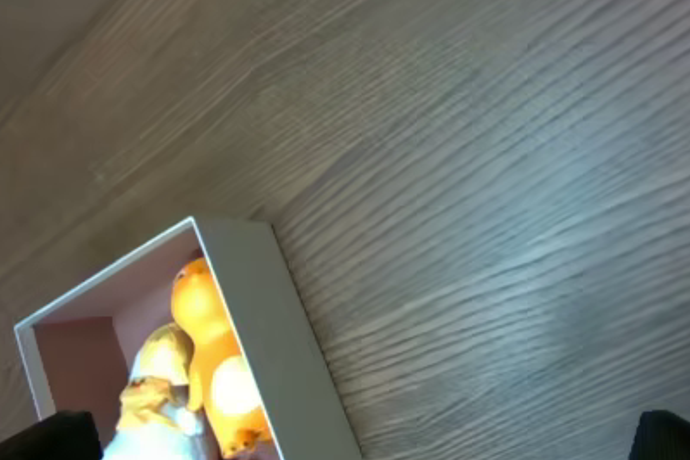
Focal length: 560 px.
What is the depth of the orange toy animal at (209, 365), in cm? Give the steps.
True size: about 12.6 cm
Edge pixels: (176, 281), (243, 451)
Apparent size = sqrt((243 - 176)^2 + (451 - 281)^2) = 183 px
Distance = focal length * true size / apparent size = 560 * 12.6 / 183 = 38.6 cm
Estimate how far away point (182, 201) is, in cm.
48.1
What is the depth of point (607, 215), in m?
0.34
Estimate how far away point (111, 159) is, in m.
0.52
